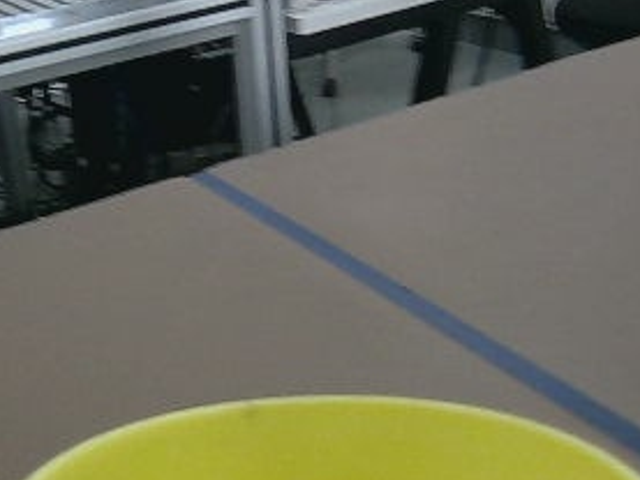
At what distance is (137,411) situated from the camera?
0.341 metres

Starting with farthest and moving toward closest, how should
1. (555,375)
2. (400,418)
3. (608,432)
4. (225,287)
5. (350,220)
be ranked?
(350,220) → (225,287) → (555,375) → (608,432) → (400,418)

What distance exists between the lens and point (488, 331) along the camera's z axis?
36.8cm

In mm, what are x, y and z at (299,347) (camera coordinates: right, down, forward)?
(-7, 37, 370)

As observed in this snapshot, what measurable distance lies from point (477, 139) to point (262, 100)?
66.8cm

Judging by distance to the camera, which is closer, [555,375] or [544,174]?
[555,375]

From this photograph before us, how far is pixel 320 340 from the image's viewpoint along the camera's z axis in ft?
1.219

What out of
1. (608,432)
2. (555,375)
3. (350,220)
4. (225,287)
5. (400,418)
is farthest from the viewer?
(350,220)

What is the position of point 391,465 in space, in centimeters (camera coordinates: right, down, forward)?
(0.9, 3.0, 14.7)

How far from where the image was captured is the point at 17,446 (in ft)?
1.078

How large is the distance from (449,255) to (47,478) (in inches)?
11.99

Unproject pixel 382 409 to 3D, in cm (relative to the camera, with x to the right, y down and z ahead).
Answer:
(0.8, 2.3, 14.6)

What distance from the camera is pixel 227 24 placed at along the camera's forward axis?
113.9 centimetres

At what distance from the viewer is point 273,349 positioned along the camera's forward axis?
1.212 feet

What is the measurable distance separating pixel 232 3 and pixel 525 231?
2.502 ft

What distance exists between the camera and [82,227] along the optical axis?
0.479 m

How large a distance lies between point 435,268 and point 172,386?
116 mm

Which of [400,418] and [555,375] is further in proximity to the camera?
[555,375]

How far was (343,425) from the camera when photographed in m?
0.147

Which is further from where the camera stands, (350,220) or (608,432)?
(350,220)

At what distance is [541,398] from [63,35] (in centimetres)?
83.1

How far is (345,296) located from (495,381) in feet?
0.253

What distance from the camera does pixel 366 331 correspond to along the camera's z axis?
0.375m
